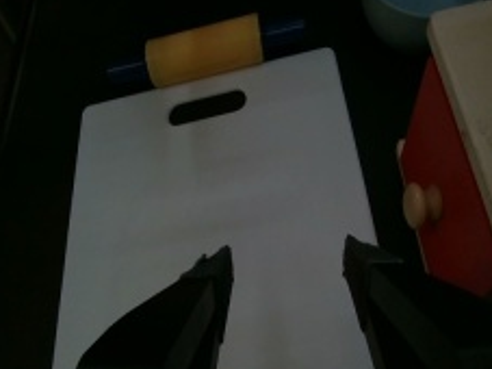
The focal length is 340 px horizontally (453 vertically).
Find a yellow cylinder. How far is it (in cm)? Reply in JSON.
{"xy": [230, 44], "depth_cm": 31.9}
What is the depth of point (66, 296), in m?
0.284
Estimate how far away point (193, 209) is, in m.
0.298
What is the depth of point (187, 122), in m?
0.332
